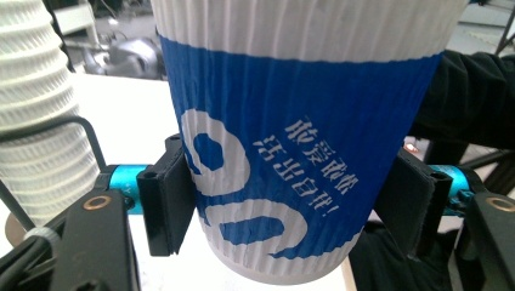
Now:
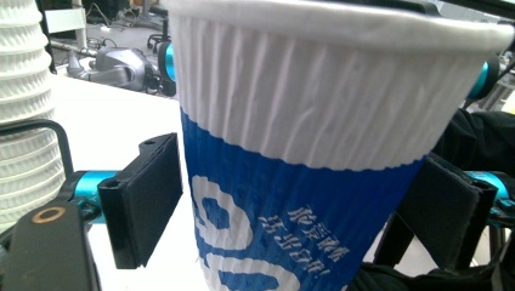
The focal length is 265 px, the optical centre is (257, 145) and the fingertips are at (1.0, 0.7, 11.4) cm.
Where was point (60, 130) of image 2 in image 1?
[87, 124]
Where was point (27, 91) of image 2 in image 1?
[51, 91]
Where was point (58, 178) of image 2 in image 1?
[93, 169]
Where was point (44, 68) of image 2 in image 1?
[62, 67]
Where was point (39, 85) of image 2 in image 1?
[61, 84]
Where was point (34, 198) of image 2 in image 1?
[74, 189]
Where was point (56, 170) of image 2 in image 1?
[89, 161]
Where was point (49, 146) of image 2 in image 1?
[79, 140]
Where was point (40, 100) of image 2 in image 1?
[64, 98]
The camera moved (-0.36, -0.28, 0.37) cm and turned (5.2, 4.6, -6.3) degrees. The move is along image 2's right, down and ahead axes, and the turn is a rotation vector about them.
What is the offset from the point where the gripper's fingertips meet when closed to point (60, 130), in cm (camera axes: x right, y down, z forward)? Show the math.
Match in image 1: (87, 124)
Lens distortion: small
Corrected for the turn = (87, 124) rotated by (-5.2, -4.6, 6.3) degrees = (59, 127)
Parallax in y = 127 - 130 = -3 px, too small to triangulate
Estimated depth ~ 19.1 cm
Right of the camera ~ -14.4 cm
Down from the camera ~ -1.1 cm
Offset = (right, down, depth) - fingertips = (-14.4, -1.1, 19.1) - (1.0, 0.7, 11.4) = (-15.4, -1.8, 7.7) cm
Between the fingers? no
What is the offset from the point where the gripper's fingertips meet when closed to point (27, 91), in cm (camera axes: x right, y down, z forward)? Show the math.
Match in image 1: (51, 91)
Lens distortion: small
Corrected for the turn = (51, 91) rotated by (-5.2, -4.6, 6.3) degrees = (25, 88)
Parallax in y = 88 - 91 = -3 px, too small to triangulate
Estimated depth ~ 17.0 cm
Right of the camera ~ -15.0 cm
Down from the camera ~ -3.5 cm
Offset = (right, down, depth) - fingertips = (-15.0, -3.5, 17.0) - (1.0, 0.7, 11.4) = (-16.0, -4.2, 5.6) cm
Between the fingers? no
